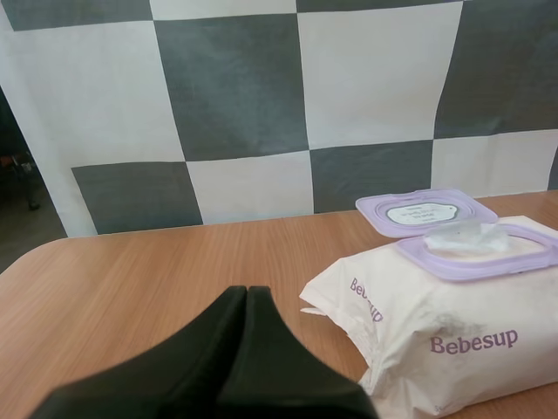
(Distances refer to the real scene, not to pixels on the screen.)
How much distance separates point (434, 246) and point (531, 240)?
7.4 cm

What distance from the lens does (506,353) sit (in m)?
0.184

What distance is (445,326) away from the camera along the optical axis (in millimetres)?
193

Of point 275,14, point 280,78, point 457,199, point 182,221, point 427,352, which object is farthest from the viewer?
point 182,221

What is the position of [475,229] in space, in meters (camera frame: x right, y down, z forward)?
(0.136, 0.014, 0.241)

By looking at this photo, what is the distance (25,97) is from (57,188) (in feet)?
0.392

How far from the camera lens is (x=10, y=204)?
2.723 metres

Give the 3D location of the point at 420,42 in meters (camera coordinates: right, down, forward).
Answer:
(0.139, -0.171, 0.345)

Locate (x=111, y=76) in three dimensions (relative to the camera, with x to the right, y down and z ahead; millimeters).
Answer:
(-197, -150, 380)

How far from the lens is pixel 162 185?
0.446 metres

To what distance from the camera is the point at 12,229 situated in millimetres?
2345

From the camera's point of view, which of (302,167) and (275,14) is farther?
(302,167)

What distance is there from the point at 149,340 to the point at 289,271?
0.145m

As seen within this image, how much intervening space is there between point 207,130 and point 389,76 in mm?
218

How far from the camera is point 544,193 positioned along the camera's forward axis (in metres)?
0.444

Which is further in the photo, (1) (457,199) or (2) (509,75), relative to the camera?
(2) (509,75)

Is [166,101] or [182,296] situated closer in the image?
[182,296]

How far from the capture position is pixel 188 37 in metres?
0.362

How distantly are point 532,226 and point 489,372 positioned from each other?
0.133 m

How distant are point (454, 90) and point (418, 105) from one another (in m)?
0.040

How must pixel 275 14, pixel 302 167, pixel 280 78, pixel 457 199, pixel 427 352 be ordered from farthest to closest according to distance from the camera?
pixel 302 167 > pixel 280 78 > pixel 275 14 > pixel 457 199 > pixel 427 352

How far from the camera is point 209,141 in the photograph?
415mm

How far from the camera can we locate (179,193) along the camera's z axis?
0.450m
